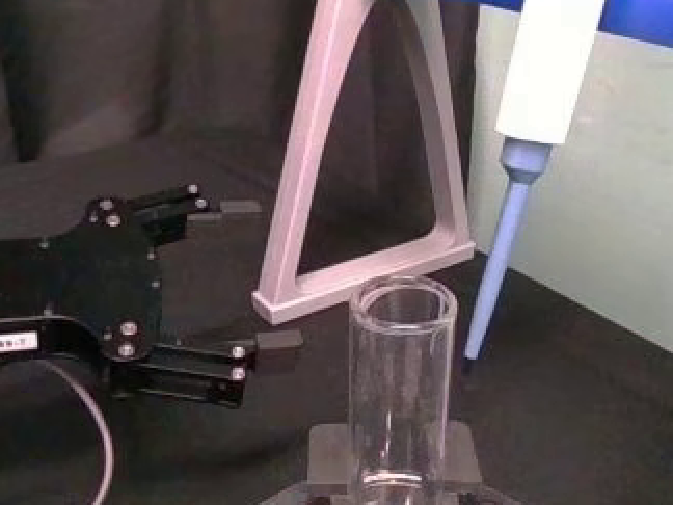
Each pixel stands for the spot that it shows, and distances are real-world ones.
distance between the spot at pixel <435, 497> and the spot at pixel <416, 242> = 45 cm
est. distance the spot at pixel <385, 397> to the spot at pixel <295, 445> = 29 cm
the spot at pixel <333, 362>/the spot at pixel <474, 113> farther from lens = the spot at pixel <474, 113>
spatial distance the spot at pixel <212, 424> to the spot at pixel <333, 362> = 8 cm
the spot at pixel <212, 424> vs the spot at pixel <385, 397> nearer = the spot at pixel <385, 397>
